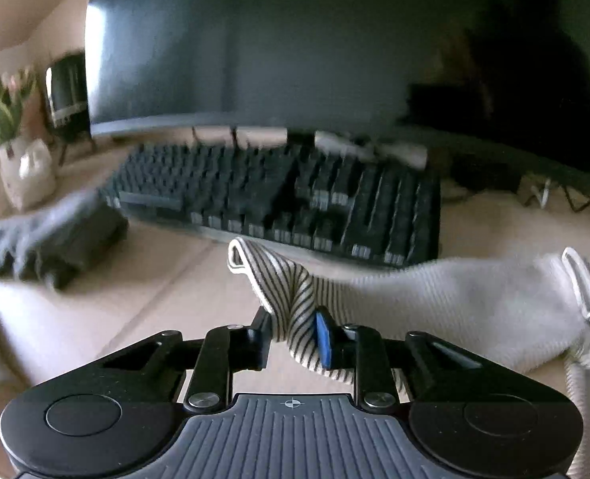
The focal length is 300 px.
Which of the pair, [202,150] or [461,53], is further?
[202,150]

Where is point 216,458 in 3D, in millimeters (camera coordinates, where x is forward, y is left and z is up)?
(42, 14, -39)

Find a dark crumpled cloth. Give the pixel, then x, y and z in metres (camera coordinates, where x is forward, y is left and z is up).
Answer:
[51, 237], at (0.204, 0.219, 0.002)

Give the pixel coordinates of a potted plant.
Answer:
(8, 110)

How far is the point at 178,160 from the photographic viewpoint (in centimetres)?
32.4

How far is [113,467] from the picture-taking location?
3.4cm

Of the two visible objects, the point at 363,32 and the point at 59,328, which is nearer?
the point at 59,328

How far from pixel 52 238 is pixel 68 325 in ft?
0.269

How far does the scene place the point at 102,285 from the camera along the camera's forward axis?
0.223m

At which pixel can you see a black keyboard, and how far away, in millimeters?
(291, 202), 263 millimeters

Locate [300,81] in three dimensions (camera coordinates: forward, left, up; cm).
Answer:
(26.1, -0.6, 15.4)

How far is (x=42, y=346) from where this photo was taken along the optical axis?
16.5cm

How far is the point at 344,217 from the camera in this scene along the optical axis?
0.788 ft

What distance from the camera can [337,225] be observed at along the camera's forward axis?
235 mm

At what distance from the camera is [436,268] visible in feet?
0.633

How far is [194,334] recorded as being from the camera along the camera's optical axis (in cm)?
18.7

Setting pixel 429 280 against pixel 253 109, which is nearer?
pixel 429 280

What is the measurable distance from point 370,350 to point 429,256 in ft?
0.491

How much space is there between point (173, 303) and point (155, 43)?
322mm

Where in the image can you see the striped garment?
(295, 297)

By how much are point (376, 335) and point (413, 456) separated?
0.055 m

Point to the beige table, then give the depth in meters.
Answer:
(91,321), 0.190 meters
